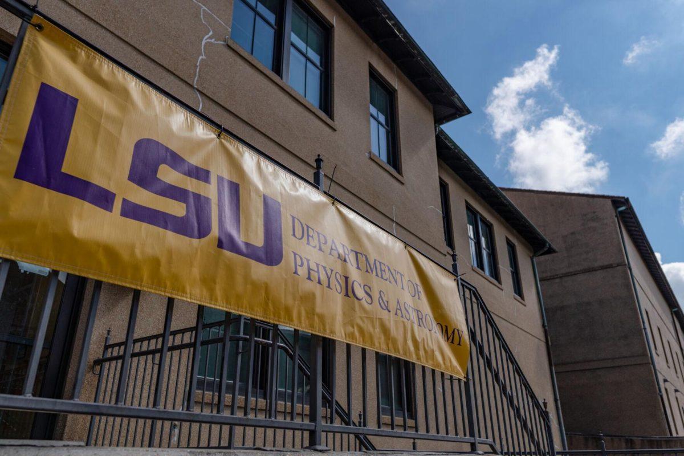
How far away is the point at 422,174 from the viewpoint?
33.3 ft

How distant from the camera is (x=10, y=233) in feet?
6.89

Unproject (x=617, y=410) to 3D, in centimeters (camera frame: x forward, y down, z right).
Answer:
(2005, 699, 1056)

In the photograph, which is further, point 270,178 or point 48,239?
point 270,178

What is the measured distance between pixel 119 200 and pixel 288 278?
4.08ft

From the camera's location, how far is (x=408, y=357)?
14.7 feet

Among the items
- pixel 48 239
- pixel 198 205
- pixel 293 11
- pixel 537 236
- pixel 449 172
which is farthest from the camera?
pixel 537 236

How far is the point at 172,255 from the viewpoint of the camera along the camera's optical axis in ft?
8.90

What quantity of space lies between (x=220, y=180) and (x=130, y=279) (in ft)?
2.91

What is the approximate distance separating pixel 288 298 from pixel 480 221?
11.5m

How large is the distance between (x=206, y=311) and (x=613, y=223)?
21212 millimetres

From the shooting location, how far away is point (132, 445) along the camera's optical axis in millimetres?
4543

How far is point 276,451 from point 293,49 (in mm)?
6134

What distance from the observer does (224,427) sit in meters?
5.24

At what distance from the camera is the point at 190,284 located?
2.79m

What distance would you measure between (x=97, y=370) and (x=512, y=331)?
36.3 feet

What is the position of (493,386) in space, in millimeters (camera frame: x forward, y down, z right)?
(5176, 1568, 1506)

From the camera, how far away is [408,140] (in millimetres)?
9938

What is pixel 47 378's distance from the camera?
13.1 ft

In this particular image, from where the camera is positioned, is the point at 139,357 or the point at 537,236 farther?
the point at 537,236

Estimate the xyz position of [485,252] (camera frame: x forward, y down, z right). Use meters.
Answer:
(13.85, 0.64, 3.82)

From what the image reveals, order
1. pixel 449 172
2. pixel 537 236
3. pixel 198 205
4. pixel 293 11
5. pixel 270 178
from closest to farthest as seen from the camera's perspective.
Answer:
pixel 198 205
pixel 270 178
pixel 293 11
pixel 449 172
pixel 537 236

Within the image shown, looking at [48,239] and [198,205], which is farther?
[198,205]
